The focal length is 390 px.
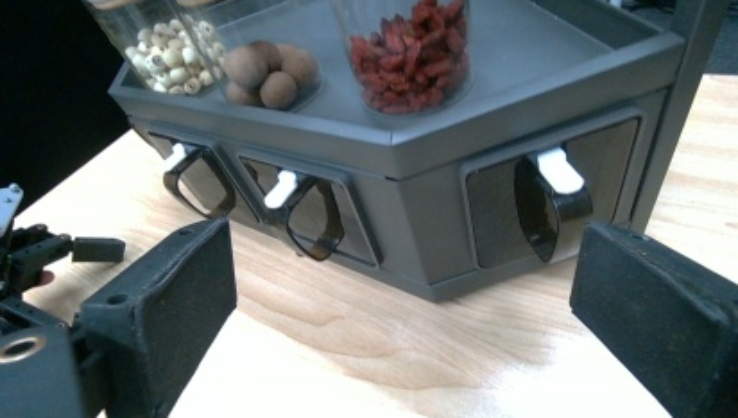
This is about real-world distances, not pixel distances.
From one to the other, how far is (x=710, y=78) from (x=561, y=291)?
260 mm

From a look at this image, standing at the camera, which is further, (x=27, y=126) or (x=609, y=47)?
(x=27, y=126)

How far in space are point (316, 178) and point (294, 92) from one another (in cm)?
6.1

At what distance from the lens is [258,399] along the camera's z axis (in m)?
0.247

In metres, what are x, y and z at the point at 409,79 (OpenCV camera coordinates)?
(0.019, -0.061, 0.184)

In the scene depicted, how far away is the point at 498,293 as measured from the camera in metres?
0.254

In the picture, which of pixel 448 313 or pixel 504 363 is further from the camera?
pixel 448 313

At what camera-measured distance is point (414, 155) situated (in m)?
0.163

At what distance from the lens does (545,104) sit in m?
0.160

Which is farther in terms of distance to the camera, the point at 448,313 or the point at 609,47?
the point at 448,313

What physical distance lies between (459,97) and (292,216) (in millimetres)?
126

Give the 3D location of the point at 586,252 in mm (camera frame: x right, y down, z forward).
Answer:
(49, 10, 87)

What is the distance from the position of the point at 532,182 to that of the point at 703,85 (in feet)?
0.893

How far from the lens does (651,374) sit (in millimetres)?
72

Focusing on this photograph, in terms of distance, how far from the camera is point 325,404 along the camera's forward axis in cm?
23.4

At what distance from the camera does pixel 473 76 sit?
8.05 inches

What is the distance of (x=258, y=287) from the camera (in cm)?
30.9
